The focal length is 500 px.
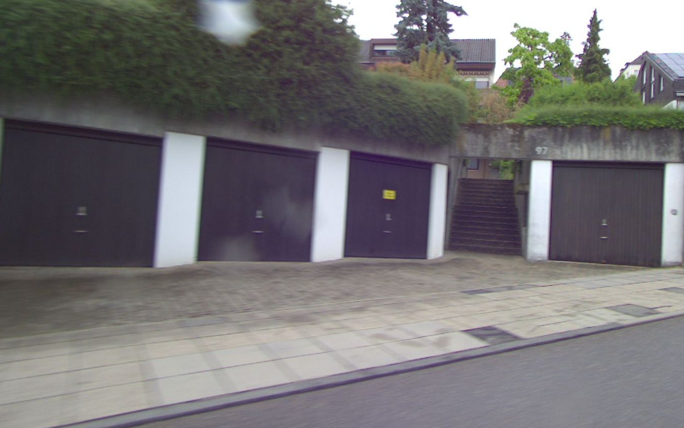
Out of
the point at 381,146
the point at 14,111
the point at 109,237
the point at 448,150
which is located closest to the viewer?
the point at 14,111

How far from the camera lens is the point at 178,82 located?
910 cm

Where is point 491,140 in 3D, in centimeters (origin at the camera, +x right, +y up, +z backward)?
(374, 175, -1211)

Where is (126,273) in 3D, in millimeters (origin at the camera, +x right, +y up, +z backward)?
(-3653, -972, -8776)

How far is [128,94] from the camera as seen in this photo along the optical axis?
350 inches

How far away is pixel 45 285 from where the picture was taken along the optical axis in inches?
302

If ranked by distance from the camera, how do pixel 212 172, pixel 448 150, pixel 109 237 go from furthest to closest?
1. pixel 448 150
2. pixel 212 172
3. pixel 109 237

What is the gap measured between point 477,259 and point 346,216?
10.7ft

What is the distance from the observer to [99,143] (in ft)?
30.2

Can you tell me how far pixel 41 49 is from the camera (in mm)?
8115

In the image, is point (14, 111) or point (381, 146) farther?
point (381, 146)

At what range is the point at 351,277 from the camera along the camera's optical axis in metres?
8.95

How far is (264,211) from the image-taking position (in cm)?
1061

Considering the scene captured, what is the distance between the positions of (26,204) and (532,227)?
34.1 feet

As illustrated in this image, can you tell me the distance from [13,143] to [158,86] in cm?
246

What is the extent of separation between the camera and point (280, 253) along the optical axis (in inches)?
426

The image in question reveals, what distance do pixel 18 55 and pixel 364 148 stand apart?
6.59m

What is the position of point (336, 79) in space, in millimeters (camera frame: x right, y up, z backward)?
(-116, 2743, -10512)

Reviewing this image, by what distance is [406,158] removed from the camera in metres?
12.1

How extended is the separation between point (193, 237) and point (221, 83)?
2898mm

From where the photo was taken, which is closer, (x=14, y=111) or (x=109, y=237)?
(x=14, y=111)

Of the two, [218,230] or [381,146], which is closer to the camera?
[218,230]

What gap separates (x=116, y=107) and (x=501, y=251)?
9971 millimetres
